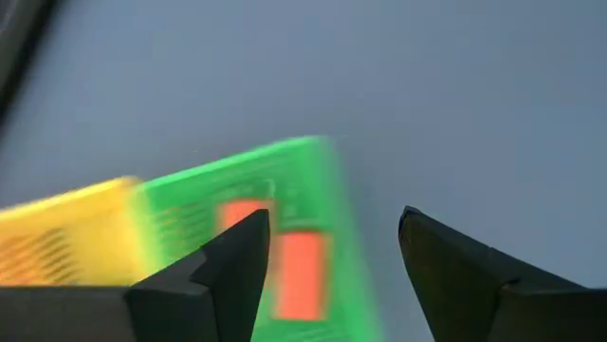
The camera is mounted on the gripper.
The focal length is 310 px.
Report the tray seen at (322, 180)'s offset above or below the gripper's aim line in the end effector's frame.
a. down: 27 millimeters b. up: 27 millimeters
a
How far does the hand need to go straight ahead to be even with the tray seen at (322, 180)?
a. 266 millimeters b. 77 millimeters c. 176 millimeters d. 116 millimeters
d
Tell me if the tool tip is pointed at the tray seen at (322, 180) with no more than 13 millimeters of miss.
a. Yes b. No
b
